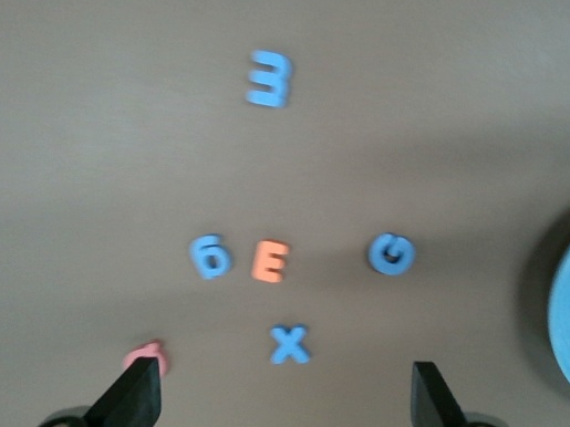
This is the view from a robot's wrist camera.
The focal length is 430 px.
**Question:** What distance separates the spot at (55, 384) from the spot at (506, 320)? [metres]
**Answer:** I get 0.383 metres.

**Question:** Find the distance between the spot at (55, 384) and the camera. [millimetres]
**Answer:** Maybe 377 millimetres.

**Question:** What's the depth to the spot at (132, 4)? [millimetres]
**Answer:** Somewhere near 314 millimetres.

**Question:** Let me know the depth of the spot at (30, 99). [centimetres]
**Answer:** The depth is 33.3 centimetres.

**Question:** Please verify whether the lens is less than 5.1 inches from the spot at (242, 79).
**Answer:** nope

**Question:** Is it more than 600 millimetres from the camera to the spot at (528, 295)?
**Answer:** nope

